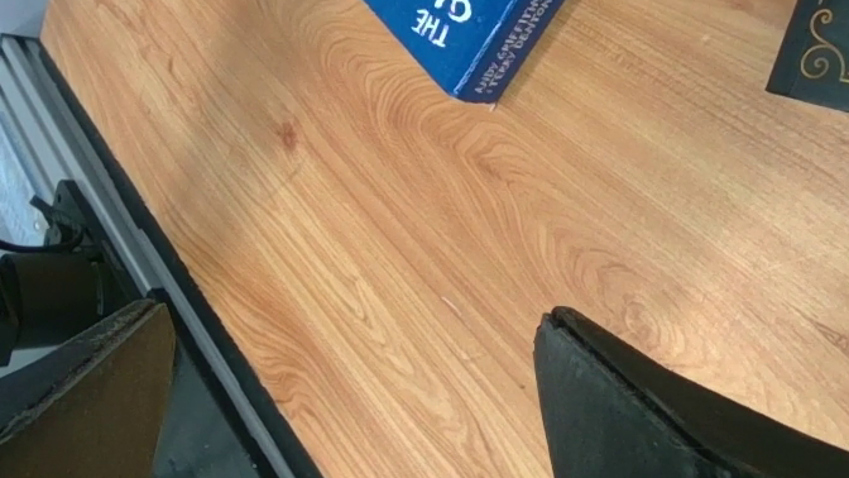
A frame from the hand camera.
### How far am I from the black base rail at (215,404), measured at the fingertips, in metres?
About 0.319 m from the black base rail at (215,404).

